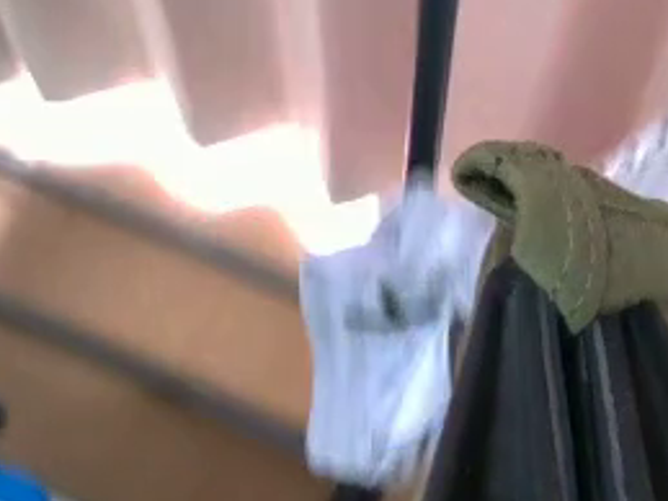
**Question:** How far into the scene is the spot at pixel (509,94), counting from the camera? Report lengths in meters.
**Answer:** It's 0.772 m away.

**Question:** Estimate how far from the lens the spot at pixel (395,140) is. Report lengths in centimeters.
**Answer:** Depth: 90.0 cm.

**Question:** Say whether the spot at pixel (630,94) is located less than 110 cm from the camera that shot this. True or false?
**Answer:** True

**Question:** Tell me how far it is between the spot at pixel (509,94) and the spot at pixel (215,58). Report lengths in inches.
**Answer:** Roughly 11.9 in in a straight line.

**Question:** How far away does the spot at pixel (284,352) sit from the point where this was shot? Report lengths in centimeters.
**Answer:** About 86.4 cm from the camera.

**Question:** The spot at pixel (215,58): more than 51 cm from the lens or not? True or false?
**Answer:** True

